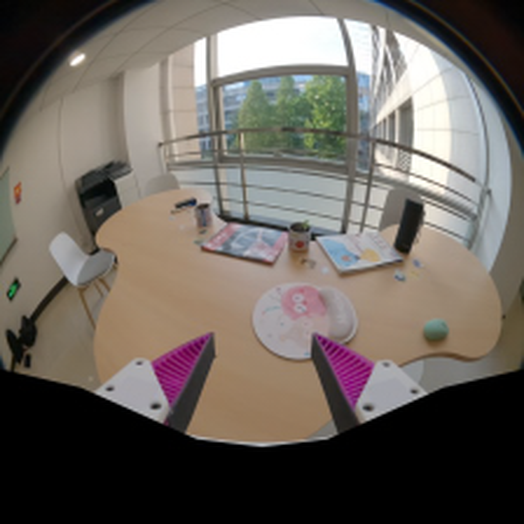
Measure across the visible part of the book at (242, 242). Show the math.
True span ~ 25.9 cm
Opposite edges: (214, 238), (282, 248)
Span in pixels = sqrt((282 - 214)**2 + (248 - 238)**2) = 69 px
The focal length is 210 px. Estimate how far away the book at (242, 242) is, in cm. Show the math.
Depth = focal length * true span / span in pixels = 210 * 25.9 / 69 = 78.8 cm
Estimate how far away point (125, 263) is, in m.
0.682
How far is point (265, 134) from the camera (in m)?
1.774
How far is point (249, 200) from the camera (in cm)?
229.8
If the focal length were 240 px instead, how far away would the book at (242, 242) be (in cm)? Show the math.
Depth = focal length * true span / span in pixels = 240 * 25.9 / 69 = 90.1 cm
